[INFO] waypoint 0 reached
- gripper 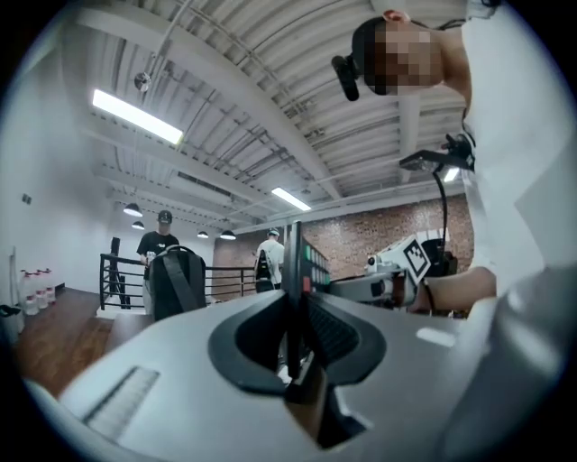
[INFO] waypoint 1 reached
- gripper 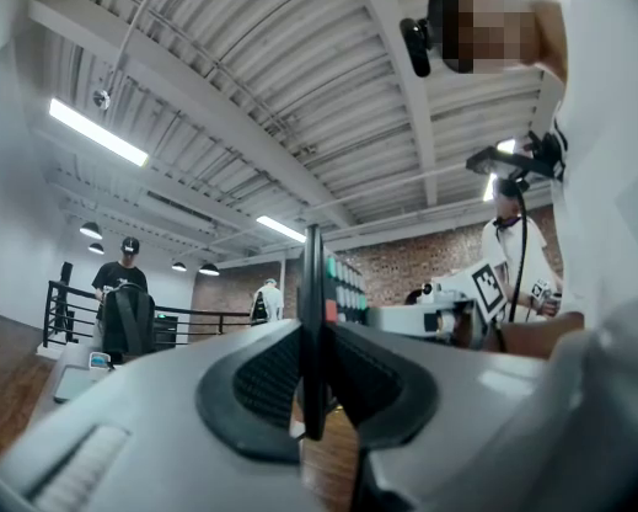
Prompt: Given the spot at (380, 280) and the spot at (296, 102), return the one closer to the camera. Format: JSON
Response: {"estimate": "spot at (296, 102)"}

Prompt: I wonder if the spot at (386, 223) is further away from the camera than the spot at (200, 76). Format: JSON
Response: {"estimate": true}

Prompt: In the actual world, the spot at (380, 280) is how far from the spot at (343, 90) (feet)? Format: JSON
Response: {"estimate_ft": 10.2}

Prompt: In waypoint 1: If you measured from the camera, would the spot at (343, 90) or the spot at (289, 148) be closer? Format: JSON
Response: {"estimate": "spot at (343, 90)"}

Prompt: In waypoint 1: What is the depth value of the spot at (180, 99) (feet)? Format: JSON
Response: {"estimate_ft": 3.0}

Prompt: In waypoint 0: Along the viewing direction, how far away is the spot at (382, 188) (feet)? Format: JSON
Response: {"estimate_ft": 9.9}

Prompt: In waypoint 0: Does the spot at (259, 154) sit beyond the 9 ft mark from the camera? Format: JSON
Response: {"estimate": false}

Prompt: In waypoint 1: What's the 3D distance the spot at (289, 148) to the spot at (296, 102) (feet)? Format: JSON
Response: {"estimate_ft": 2.1}

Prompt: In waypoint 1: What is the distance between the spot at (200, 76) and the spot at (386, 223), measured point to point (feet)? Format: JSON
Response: {"estimate_ft": 11.6}

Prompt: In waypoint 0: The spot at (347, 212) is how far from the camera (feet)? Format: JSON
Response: {"estimate_ft": 11.5}

